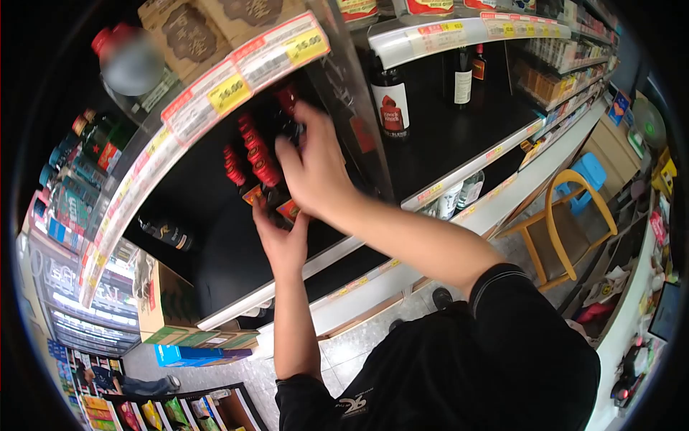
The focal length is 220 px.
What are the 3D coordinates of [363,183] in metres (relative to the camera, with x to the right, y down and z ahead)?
(0.025, -0.094, 0.489)

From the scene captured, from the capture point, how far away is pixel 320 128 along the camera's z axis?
0.24 metres

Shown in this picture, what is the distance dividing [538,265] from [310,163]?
129.9 centimetres

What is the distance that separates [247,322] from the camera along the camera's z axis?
933mm

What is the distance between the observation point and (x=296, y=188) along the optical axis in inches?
9.35

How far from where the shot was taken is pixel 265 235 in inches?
13.85

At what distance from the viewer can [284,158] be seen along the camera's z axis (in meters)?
0.24

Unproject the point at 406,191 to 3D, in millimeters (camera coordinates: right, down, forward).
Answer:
(151, -94, 597)

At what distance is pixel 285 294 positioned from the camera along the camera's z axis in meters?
0.34

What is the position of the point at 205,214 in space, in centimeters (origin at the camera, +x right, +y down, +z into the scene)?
(-41.9, -3.0, 52.4)

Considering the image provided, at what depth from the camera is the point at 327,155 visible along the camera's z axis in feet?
0.79

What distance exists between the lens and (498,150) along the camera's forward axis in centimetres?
41.2

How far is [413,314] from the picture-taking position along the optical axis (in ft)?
4.46
